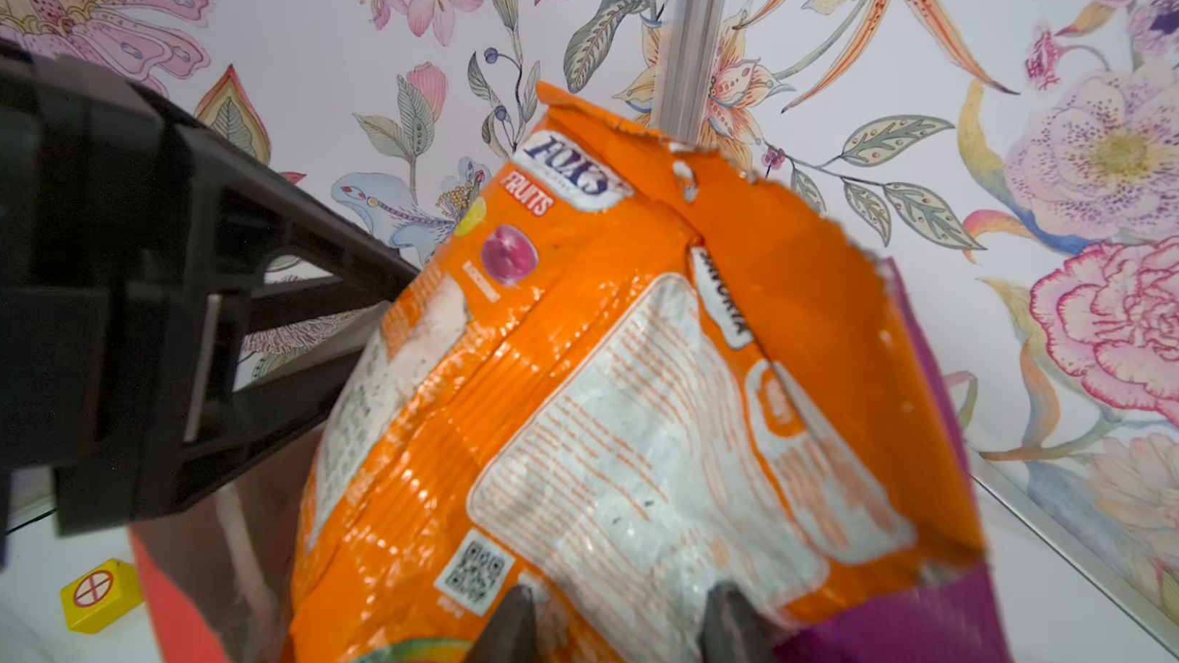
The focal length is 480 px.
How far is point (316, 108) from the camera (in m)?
0.346
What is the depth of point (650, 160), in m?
0.103
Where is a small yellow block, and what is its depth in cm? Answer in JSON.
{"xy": [101, 594], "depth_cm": 31.3}
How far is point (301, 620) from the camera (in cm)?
9.7
